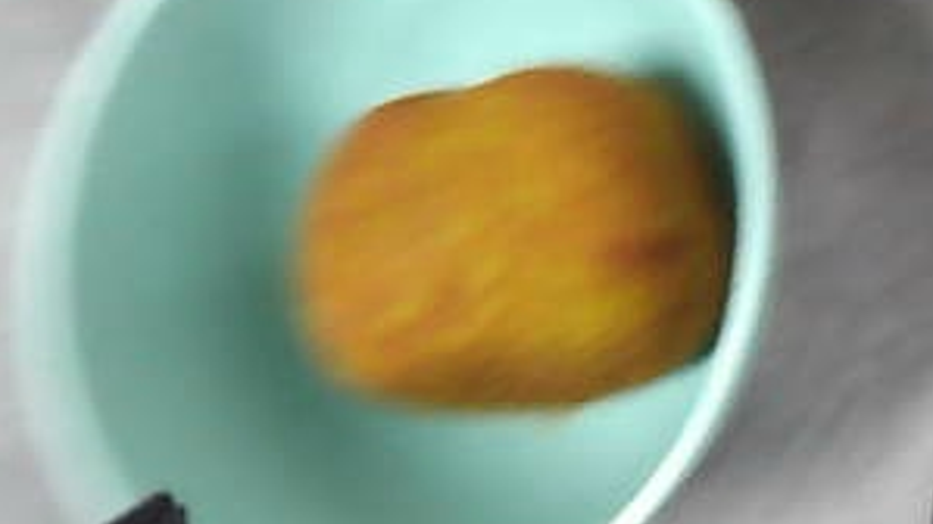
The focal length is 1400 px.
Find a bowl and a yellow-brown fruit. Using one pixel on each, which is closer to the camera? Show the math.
Bowl: at (176, 266), depth ≈ 23.6 cm
Yellow-brown fruit: at (519, 238), depth ≈ 20.6 cm
Compare the depths: 20.6 < 23.6
Answer: yellow-brown fruit
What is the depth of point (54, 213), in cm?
21.8
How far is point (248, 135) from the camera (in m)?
0.245
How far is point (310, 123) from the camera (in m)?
0.251
